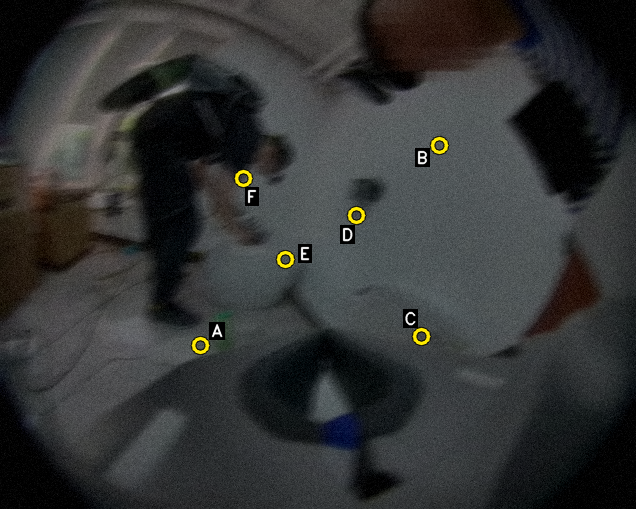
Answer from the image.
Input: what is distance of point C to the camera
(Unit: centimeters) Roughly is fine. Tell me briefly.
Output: 35 cm.
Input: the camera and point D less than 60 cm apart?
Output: no
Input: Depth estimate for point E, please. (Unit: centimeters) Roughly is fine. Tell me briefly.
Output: Approximately 104 cm.
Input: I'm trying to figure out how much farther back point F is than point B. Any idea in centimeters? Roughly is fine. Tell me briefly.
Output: Point F is farther by 77 cm.
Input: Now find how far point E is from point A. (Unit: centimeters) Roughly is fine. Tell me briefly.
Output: Around 73 cm.
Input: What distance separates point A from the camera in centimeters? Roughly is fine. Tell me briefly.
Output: I'd say 57 cm.
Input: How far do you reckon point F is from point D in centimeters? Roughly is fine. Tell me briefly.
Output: Somewhere around 123 cm.
